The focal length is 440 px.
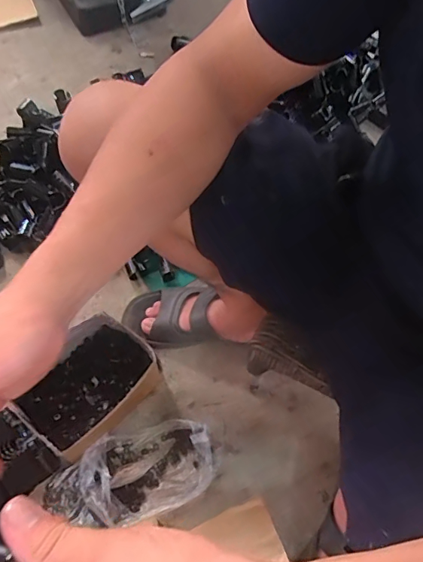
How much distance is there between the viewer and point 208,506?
64.8 centimetres

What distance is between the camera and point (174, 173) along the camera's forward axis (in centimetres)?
36.1

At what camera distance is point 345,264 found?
0.438m

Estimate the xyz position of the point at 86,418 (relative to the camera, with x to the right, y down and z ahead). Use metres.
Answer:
(-0.199, 0.220, 0.698)

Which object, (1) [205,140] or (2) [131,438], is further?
(2) [131,438]

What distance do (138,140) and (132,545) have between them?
276 mm

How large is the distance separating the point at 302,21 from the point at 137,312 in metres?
0.583

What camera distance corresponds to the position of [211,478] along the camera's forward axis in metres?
0.664

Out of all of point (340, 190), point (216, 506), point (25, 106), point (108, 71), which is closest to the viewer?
point (340, 190)

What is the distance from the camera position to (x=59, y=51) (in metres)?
1.132

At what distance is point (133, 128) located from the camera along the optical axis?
351mm

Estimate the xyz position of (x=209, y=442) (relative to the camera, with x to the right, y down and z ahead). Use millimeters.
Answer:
(-3, 251, 676)

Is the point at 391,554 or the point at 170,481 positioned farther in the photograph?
the point at 170,481

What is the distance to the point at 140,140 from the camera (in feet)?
1.135

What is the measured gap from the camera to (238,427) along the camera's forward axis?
2.319ft

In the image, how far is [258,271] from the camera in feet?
1.610

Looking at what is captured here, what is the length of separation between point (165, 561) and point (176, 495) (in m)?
0.486

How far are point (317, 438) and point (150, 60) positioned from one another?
0.986 meters

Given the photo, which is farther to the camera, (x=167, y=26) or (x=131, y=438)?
(x=167, y=26)

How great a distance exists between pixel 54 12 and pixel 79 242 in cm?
120.1

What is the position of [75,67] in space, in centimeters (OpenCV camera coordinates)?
(-34.4, -54.2, 110.6)

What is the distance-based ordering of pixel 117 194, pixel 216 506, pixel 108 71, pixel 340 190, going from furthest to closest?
pixel 108 71, pixel 216 506, pixel 340 190, pixel 117 194

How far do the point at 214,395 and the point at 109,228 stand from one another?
0.460 meters
